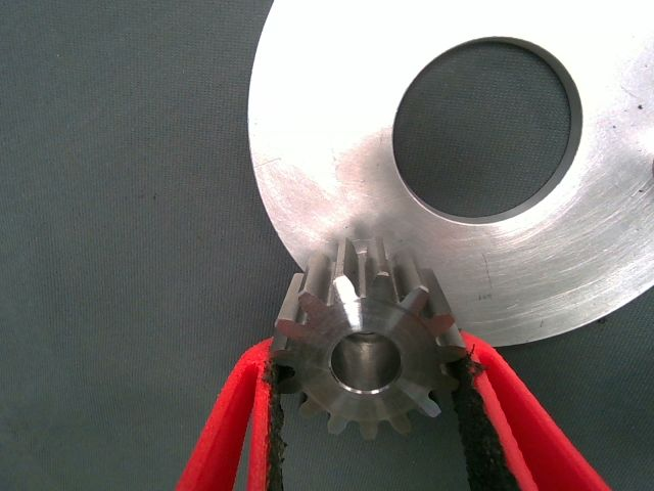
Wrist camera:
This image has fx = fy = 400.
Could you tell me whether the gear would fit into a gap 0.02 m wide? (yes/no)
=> no
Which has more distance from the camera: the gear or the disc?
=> the disc
